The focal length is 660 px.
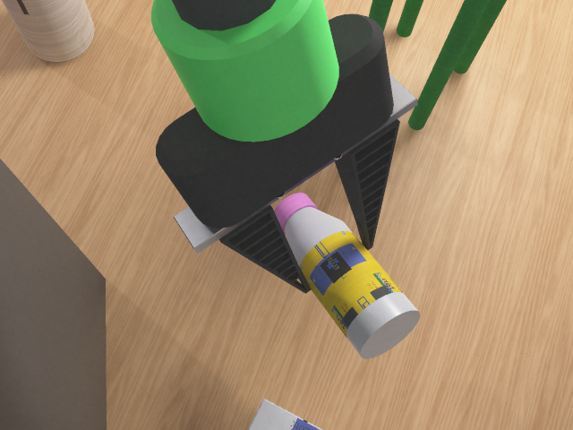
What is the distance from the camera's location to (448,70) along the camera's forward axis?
55.0 cm

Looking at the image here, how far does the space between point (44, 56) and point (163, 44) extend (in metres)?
0.465

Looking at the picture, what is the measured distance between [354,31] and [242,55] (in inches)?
3.20

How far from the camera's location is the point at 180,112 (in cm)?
64.7

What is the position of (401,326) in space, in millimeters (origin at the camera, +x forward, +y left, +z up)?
(409, -71, -69)

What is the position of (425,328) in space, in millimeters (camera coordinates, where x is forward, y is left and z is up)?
(587, -123, -100)

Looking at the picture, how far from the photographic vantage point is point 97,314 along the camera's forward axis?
0.544 metres

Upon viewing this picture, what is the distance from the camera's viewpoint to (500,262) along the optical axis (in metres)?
0.610

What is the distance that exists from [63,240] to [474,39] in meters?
0.412

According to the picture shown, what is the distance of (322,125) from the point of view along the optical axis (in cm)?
29.6

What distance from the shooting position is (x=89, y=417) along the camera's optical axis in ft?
1.609

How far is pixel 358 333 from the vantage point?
1.306ft

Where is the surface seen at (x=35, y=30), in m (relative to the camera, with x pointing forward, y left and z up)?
(0.604, 0.231, 0.170)

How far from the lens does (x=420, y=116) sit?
626mm

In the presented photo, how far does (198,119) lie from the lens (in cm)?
28.3

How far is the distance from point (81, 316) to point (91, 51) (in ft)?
0.985

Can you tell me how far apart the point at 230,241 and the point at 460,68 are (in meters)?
0.422

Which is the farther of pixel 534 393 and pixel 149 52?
pixel 149 52

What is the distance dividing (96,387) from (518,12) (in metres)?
0.559
